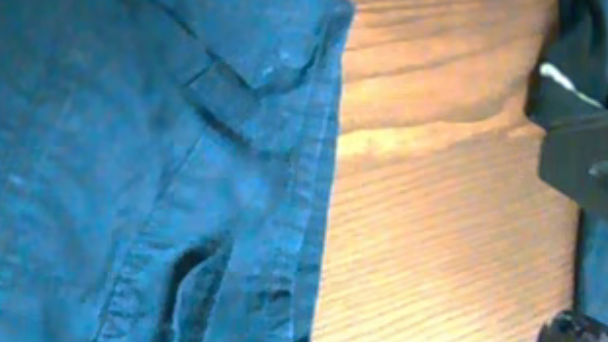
Q: Could you figure out which of point (x=528, y=69) and point (x=239, y=75) is farther away?
A: Point (x=528, y=69)
Q: Which lies at the greater depth: point (x=362, y=18) or point (x=43, y=65)?
A: Point (x=362, y=18)
Q: distance camera point (x=495, y=18)
Answer in mm.
A: 398 mm
Q: Could you estimate how far point (x=149, y=20) is from the camera in mm?
A: 282 mm
Q: What's the distance from my viewpoint to point (x=79, y=266) in mm?
A: 263 mm
